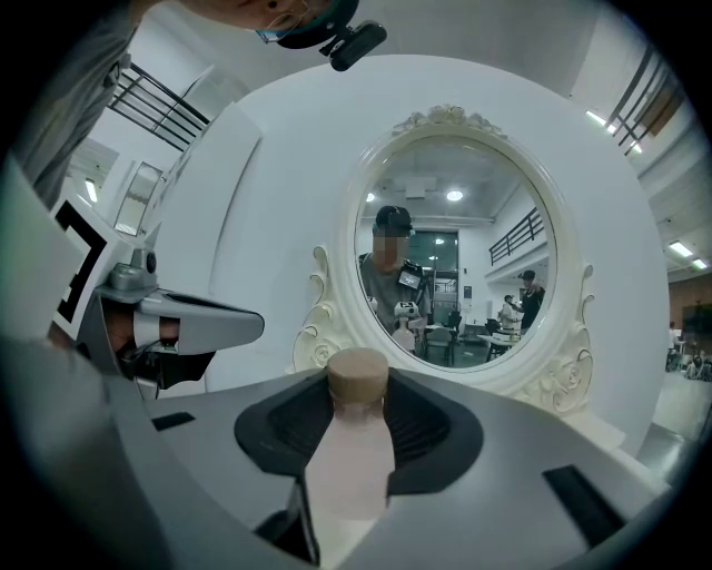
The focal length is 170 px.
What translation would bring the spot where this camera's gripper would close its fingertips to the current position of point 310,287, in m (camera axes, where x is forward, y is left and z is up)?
(0.297, 0.107, 0.044)

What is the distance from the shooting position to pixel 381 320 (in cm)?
31.6

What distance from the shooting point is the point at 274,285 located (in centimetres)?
44.7

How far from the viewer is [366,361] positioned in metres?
0.09

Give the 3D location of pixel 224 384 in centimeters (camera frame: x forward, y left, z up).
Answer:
(46.9, 49.4, -37.3)

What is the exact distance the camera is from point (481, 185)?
0.33m

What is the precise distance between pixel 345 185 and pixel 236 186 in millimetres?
627

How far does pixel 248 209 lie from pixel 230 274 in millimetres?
259

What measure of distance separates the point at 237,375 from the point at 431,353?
59.4 cm

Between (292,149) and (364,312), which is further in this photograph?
(292,149)

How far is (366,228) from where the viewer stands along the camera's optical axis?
0.38 metres

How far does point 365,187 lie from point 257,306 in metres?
0.45

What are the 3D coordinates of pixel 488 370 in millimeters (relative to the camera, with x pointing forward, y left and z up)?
(237, -237, -155)

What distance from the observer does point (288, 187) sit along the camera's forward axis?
0.50 meters

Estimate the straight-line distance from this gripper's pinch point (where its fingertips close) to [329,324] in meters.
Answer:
0.24

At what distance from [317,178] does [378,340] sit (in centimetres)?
48.1

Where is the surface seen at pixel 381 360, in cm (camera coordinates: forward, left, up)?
(9.4, -1.4, -4.5)

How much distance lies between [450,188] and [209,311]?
1.631 ft

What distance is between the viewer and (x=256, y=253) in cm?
49.5

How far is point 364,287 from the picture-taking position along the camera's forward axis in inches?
13.29

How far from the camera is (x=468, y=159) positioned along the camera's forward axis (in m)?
0.34

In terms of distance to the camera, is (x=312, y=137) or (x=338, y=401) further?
(x=312, y=137)

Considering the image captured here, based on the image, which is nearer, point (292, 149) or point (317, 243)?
point (317, 243)

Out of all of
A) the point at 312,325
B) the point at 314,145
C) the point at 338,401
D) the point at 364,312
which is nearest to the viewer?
the point at 338,401

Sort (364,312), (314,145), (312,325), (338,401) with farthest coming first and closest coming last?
(314,145) > (312,325) > (364,312) > (338,401)

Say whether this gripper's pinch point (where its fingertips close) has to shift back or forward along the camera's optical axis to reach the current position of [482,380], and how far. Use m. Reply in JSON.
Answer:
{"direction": "forward", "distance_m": 0.117}

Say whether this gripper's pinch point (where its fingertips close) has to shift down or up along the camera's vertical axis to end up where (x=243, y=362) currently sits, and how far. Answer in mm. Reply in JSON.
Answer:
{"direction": "down", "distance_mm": 199}
